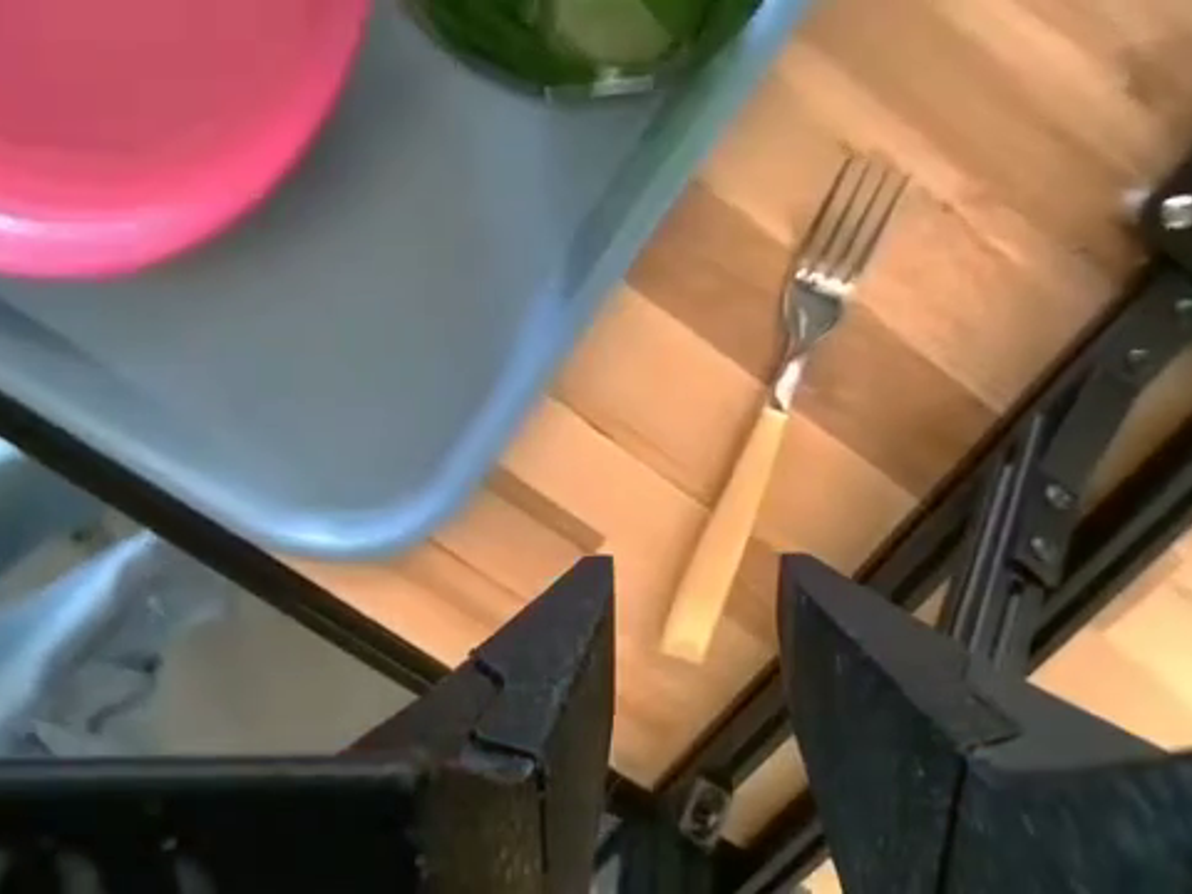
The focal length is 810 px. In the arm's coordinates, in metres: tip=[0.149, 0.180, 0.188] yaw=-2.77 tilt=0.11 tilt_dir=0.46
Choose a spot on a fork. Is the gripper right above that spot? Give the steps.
Fork: at (815, 306)
Where the gripper would land: (719, 300)
Offset right in the image ≈ 0.035 m
Offset up in the image ≈ -0.002 m
Image right, in the arm's axes = (cos(yaw), sin(yaw)) = (cos(-2.77), sin(-2.77)) = (-0.932, -0.363)
Image up, in the arm's axes = (-sin(yaw), cos(yaw)) = (0.363, -0.932)
Move = offset right × image right + offset up × image up = 0.035 × (-0.932, -0.363) + (-0.002) × (0.363, -0.932) = (-0.033, -0.011) m
New position = tip + move = (0.149, 0.180) + (-0.033, -0.011) = (0.116, 0.169) m
Length of the move = √((-0.033)² + (-0.011)²) = 0.035 m
Lined up (within 0.02 m)? 0.035 ≥ 0.02, so no
